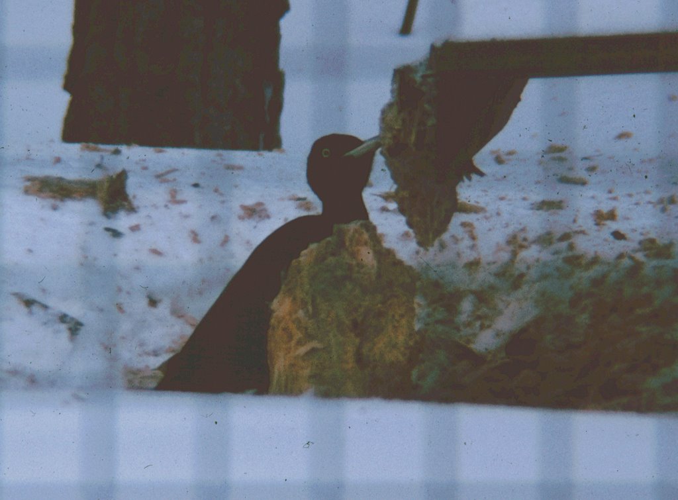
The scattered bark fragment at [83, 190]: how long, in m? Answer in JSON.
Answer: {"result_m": 0.15}
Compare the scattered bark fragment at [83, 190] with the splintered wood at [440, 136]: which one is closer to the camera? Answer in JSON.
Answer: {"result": "splintered wood"}
